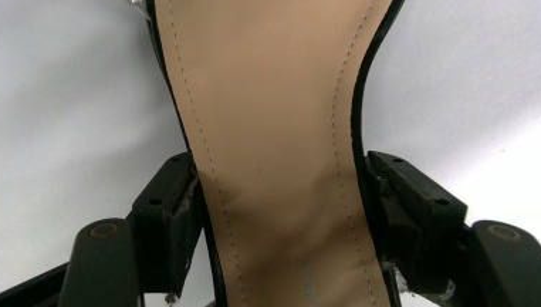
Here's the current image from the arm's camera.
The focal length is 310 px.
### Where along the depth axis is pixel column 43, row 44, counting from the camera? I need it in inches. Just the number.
4.0

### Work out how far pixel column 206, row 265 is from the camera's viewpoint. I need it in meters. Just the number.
0.126

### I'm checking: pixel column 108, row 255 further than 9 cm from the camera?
Nope.

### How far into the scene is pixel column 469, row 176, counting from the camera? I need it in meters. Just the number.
0.130

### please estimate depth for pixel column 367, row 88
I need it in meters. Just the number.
0.116

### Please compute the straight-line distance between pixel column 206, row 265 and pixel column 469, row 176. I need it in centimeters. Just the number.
11.5

